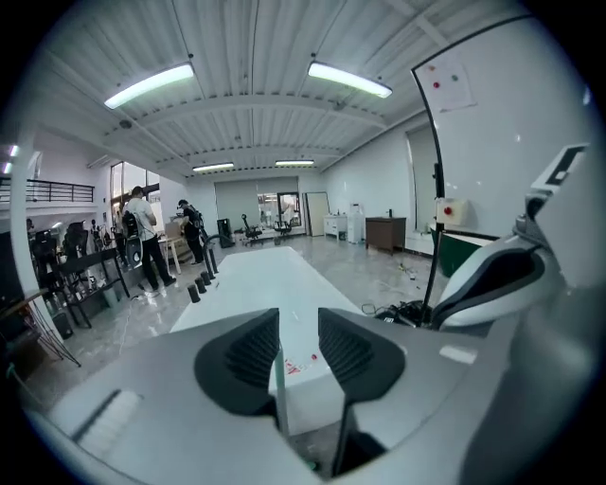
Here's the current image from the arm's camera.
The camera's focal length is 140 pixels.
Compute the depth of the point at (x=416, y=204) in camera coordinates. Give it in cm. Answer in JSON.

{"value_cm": 246.7}

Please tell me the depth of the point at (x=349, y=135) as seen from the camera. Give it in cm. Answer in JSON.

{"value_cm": 294.6}

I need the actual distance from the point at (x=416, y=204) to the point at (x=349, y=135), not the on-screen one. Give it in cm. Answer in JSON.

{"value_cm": 224.4}

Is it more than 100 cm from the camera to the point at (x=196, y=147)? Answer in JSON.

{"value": true}

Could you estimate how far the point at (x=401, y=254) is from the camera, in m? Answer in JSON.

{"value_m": 2.652}

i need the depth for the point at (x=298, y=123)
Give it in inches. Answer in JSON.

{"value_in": 94.7}

